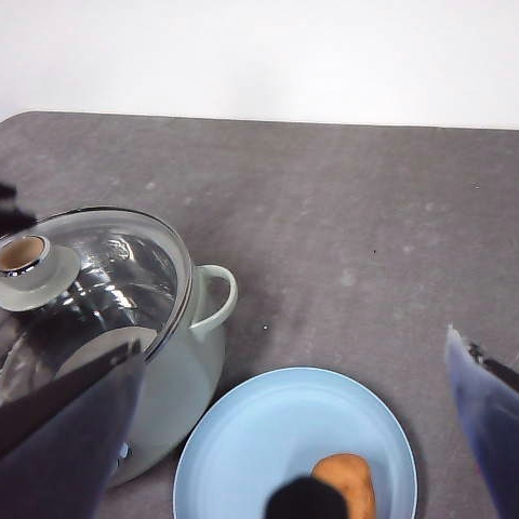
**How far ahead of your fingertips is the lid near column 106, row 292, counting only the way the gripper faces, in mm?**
Roughly 359 mm

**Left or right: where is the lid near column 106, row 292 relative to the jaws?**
Left

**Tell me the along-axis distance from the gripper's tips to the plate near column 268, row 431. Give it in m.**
Roughly 0.248 m

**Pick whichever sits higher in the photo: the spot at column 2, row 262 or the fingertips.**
The spot at column 2, row 262

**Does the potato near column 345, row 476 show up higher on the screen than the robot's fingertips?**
No

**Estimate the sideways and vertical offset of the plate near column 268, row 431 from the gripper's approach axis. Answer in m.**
Left by 0.027 m, down by 0.241 m

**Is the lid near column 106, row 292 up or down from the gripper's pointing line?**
Down

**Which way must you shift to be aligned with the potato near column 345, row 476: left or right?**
Right

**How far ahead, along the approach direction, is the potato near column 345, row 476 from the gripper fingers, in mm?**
Roughly 167 mm

